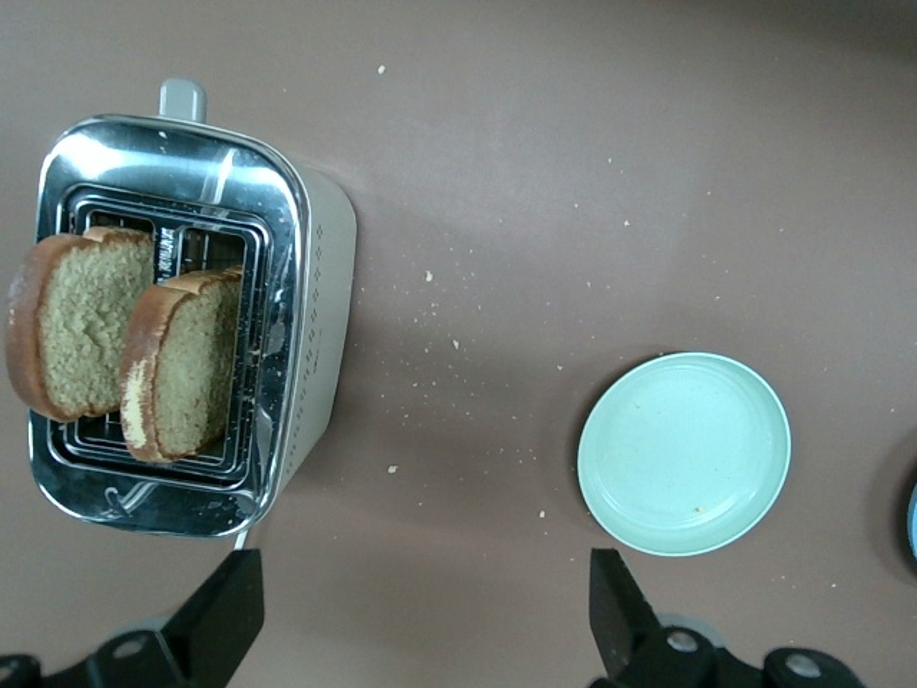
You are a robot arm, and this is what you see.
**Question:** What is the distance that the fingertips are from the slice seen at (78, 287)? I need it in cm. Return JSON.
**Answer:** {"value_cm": 24.6}

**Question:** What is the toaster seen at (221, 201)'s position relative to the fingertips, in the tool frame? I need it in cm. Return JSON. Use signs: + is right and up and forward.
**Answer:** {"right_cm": -12.4, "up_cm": 13.2, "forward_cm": 15.3}

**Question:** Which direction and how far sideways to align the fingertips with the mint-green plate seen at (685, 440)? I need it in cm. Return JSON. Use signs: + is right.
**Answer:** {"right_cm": 22.1}

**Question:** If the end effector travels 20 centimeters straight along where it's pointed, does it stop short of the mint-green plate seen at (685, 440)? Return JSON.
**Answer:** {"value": true}

